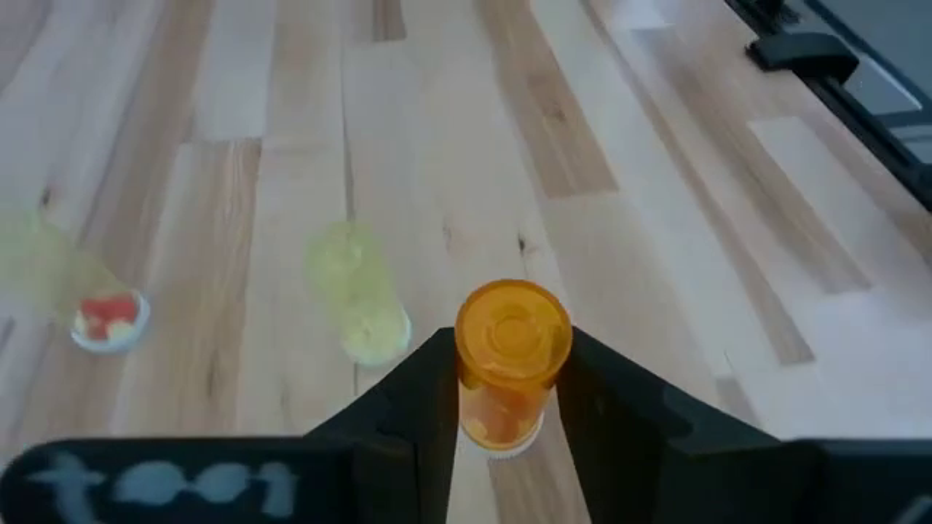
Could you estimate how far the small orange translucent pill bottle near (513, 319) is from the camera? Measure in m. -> 0.094 meters or so.
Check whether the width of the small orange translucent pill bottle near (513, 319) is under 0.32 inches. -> no
